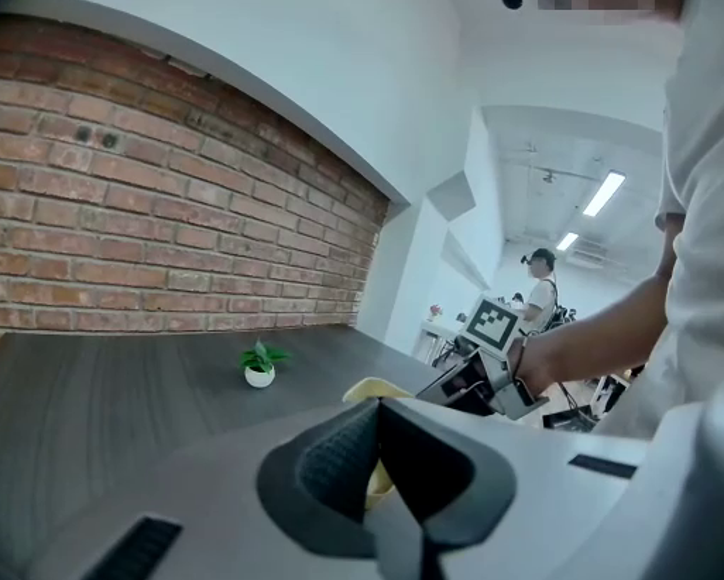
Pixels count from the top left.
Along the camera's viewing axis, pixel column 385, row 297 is 1.041m out.
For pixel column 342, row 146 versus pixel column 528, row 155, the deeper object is pixel column 528, row 155.
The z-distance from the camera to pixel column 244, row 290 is 0.633m.
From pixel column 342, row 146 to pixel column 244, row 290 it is 0.557m.
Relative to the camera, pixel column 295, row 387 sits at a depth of 0.459m.
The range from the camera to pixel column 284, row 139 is 0.577m.
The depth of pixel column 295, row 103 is 0.438m.
